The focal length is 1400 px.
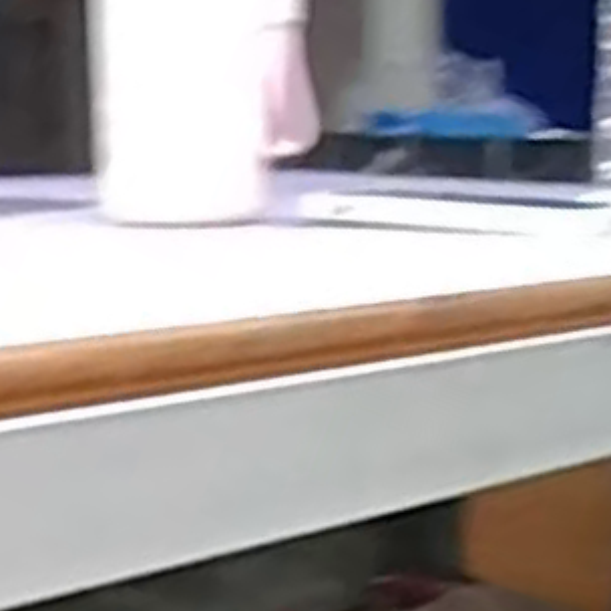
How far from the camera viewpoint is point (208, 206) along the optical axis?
65.6 cm

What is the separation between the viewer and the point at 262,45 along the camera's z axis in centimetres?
65.3

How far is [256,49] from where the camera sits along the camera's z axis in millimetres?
653

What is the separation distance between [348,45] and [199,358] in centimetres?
125.3

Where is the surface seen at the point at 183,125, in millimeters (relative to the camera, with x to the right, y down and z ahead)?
(-56, -83, 653)

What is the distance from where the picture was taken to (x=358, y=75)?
1526 mm

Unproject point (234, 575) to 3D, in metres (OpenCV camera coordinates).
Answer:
(-0.075, 0.286, 1.471)

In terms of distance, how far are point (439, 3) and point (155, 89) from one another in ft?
2.921

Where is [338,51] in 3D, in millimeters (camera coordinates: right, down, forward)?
(37, -278, 1541)

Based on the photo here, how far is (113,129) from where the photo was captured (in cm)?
65.1

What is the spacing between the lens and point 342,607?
1502 mm

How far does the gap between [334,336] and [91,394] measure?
69 mm

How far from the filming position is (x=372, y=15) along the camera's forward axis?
1514 millimetres

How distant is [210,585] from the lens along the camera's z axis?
146.2 cm

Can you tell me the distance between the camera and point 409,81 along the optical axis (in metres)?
1.510
